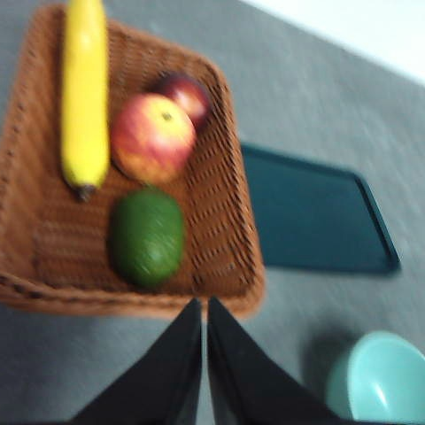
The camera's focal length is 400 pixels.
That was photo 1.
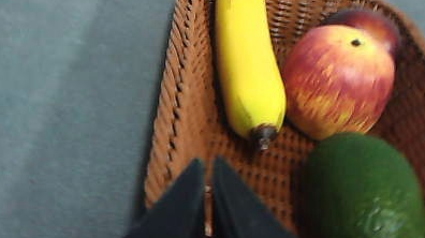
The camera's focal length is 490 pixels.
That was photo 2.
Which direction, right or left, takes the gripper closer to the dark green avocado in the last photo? right
